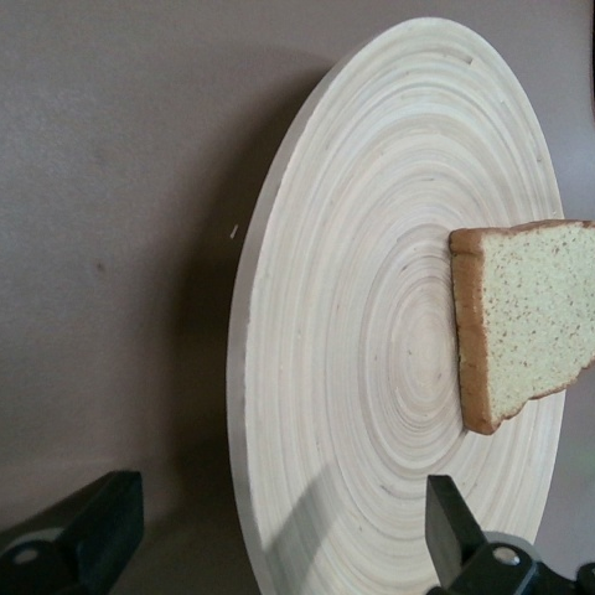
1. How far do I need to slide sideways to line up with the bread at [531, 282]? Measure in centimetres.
Should be 13 cm to the right.
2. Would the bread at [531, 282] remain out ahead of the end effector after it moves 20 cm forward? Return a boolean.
false
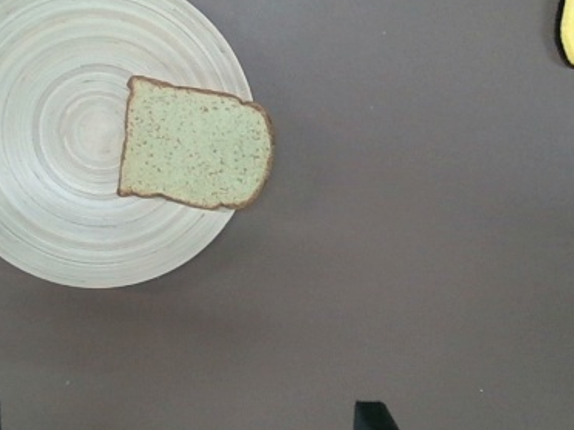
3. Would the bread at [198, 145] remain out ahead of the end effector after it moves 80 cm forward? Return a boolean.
false
